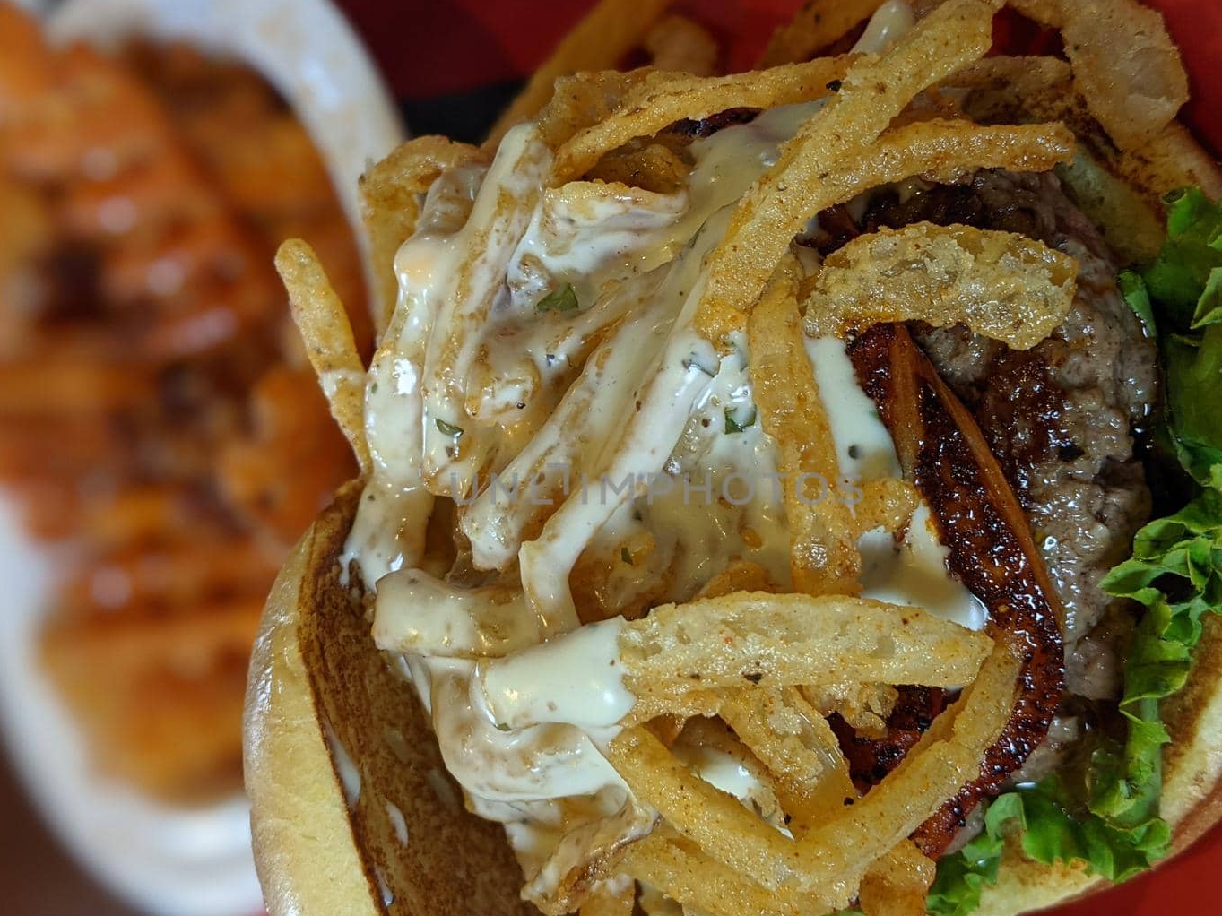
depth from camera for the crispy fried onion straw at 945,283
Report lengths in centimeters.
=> Maybe 18.3 centimeters.
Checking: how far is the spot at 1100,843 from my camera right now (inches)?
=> About 8.2 inches from the camera.
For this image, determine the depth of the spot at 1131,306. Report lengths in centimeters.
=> It's 20.0 centimeters away.
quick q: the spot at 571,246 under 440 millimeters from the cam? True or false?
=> true
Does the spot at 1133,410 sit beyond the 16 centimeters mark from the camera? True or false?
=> true
